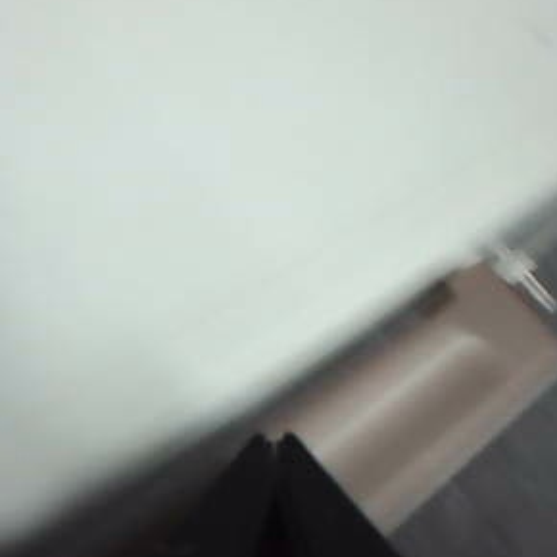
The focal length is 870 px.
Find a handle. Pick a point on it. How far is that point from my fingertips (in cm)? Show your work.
Where the fingertips would meet: at (283, 458), depth ~ 12.3 cm
Handle: at (435, 400), depth ~ 14.2 cm
Forward = object depth - fingertip depth = 14.2 - 12.3 = 1.9 cm
Right of the fingertips ~ 2.5 cm
Down from the fingertips ~ -0.5 cm
Distance = sqrt(forward**2 + right**2 + down**2) = sqrt(1.9**2 + 2.5**2 + (-0.5)**2) = 3.2 cm
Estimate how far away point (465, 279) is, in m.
0.158
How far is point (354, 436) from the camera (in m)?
0.133
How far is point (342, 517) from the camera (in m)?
0.094
